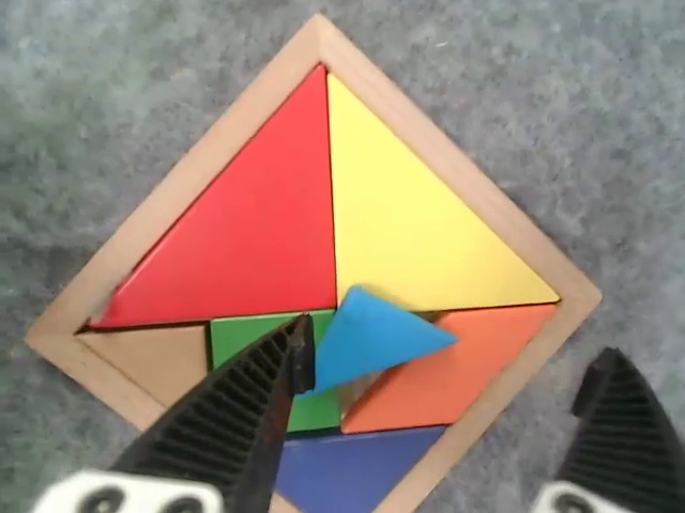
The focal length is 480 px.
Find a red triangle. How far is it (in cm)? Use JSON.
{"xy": [247, 224], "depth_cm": 13.3}
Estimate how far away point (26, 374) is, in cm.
14.0
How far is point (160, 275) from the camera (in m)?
0.13
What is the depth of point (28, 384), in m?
0.14
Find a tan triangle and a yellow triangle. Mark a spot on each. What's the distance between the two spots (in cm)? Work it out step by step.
Tan triangle: pixel (162, 358), depth: about 13.5 cm
Yellow triangle: pixel (412, 214), depth: about 13.9 cm
Offset across the image: about 8.1 cm
Depth offset = 13.9 - 13.5 = 0.4 cm
Straight-line distance = sqrt(offset across the image^2 + depth offset^2) = sqrt(8.1^2 + 0.4^2) = 8.1 cm
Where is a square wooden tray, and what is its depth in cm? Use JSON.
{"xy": [466, 185], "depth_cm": 14.1}
